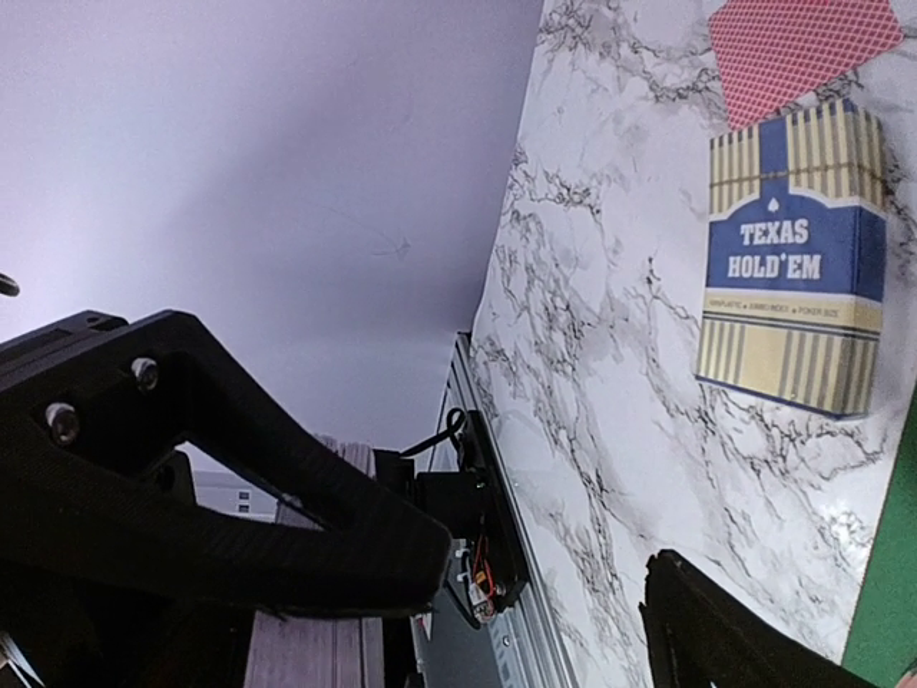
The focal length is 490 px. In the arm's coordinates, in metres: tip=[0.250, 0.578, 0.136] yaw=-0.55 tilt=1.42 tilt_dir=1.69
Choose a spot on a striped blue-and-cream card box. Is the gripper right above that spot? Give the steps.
Striped blue-and-cream card box: pixel (791, 328)
Where the gripper would land: (813, 535)
Gap right in the image ≈ 0.023 m, ignoring height (the point only appears left of the landing spot because of the viewpoint)
Gap up in the image ≈ 0.061 m
Image right, in the arm's axes = (cos(yaw), sin(yaw)) = (cos(-0.55), sin(-0.55)) = (0.853, -0.523)
Image up, in the arm's axes = (-sin(yaw), cos(yaw)) = (0.523, 0.853)
Move = gap right × image right + gap up × image up = 0.023 × (0.853, -0.523) + 0.061 × (0.523, 0.853) = (0.052, 0.040) m
New position = tip + move = (0.250, 0.578) + (0.052, 0.040) = (0.302, 0.618) m
Distance to move = √(0.052² + 0.040²) = 0.066 m
Lined up (within 0.02 m)? 0.066 ≥ 0.02, so no
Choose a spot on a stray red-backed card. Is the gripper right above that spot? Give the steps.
Stray red-backed card: pixel (778, 49)
Where the gripper would land: (813, 535)
Gap right in the image ≈ 0.059 m, ignoring height (the point only appears left of the landing spot because of the viewpoint)
Gap up in the image ≈ 0.162 m
Image right, in the arm's axes = (cos(yaw), sin(yaw)) = (cos(-0.55), sin(-0.55)) = (0.853, -0.523)
Image up, in the arm's axes = (-sin(yaw), cos(yaw)) = (0.523, 0.853)
Move = gap right × image right + gap up × image up = 0.059 × (0.853, -0.523) + 0.162 × (0.523, 0.853) = (0.135, 0.107) m
New position = tip + move = (0.250, 0.578) + (0.135, 0.107) = (0.385, 0.685) m
Distance to move = √(0.135² + 0.107²) = 0.172 m
Lined up (within 0.02 m)? 0.172 ≥ 0.02, so no
